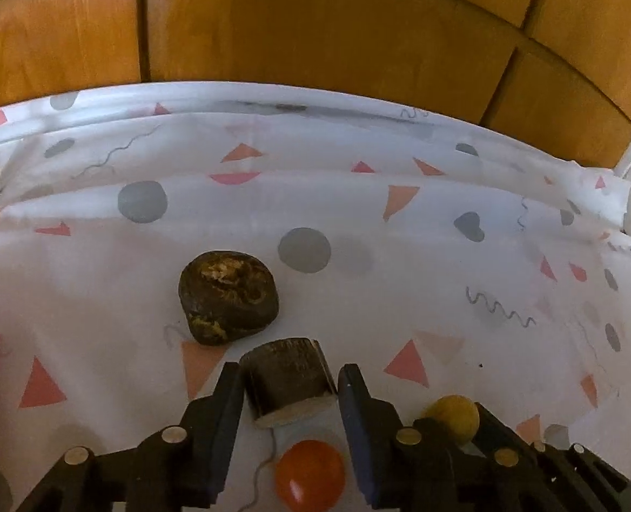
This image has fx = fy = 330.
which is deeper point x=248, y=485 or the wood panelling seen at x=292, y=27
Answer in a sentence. Comparing the wood panelling seen at x=292, y=27 and point x=248, y=485, the more distant object is the wood panelling seen at x=292, y=27.
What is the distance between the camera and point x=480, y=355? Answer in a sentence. The image puts point x=480, y=355 at a depth of 172 millimetres.
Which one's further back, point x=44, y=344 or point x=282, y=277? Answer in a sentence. Of point x=44, y=344 and point x=282, y=277, the one farther from the camera is point x=282, y=277.
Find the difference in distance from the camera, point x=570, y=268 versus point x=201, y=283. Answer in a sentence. The depth of point x=570, y=268 exceeds that of point x=201, y=283 by 117 millimetres.
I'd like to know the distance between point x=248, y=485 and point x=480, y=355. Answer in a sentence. The direct distance between point x=248, y=485 and point x=480, y=355 works out to 144 millimetres.
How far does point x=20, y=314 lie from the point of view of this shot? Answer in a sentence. Along the camera's viewing axis, point x=20, y=314 is 116 millimetres out.
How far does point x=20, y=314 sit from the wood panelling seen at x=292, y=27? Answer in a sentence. The distance from the wood panelling seen at x=292, y=27 to point x=20, y=314 is 304 millimetres.
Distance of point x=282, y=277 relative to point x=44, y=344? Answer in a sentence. The estimated distance from point x=282, y=277 to point x=44, y=344 is 129 millimetres.
